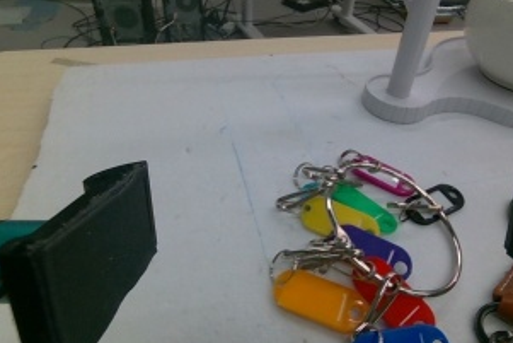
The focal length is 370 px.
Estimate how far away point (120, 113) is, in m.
0.285
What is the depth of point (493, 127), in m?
0.321
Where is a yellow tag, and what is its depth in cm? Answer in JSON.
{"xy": [319, 299], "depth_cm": 18.2}
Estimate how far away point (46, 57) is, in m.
0.377
